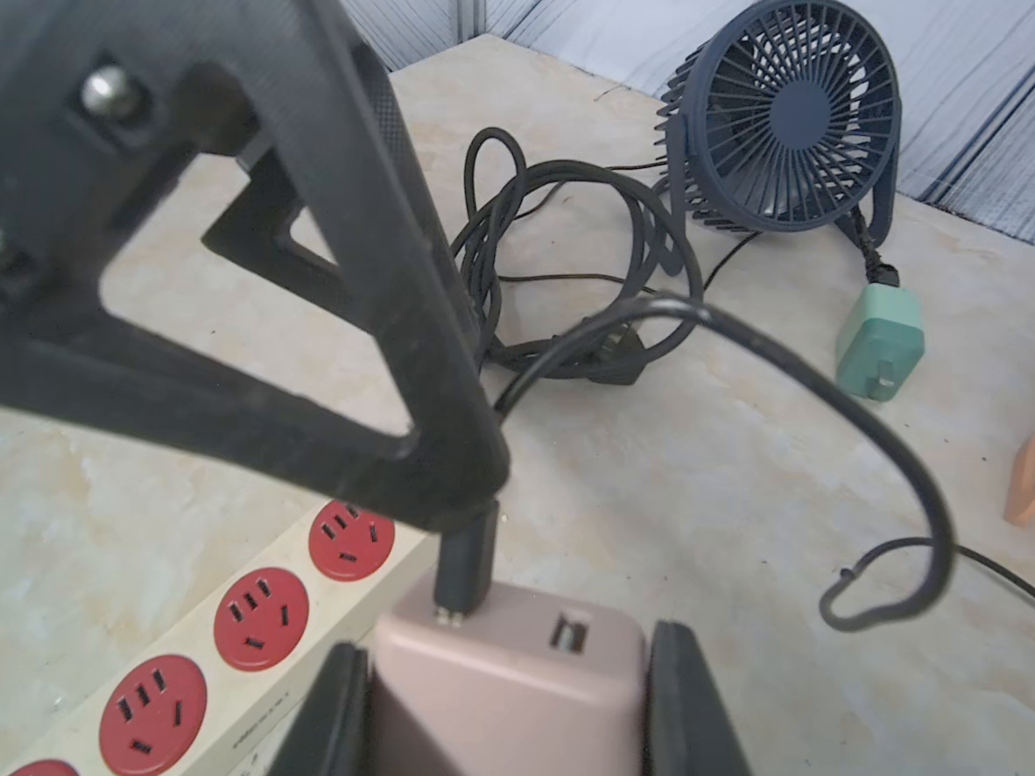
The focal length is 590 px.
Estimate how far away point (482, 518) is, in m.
0.09
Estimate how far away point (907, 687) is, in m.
0.22
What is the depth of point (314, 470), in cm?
8.1
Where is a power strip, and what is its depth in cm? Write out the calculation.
Position in the image: (135, 726)
Endpoints: (164, 635), (256, 743)
Apparent span = √((256 - 164)² + (743 - 635)²) = 142 px
True span ≈ 5.0 cm
Depth = focal length · true span / apparent span = 590 · 5.0 / 142 = 20.8 cm
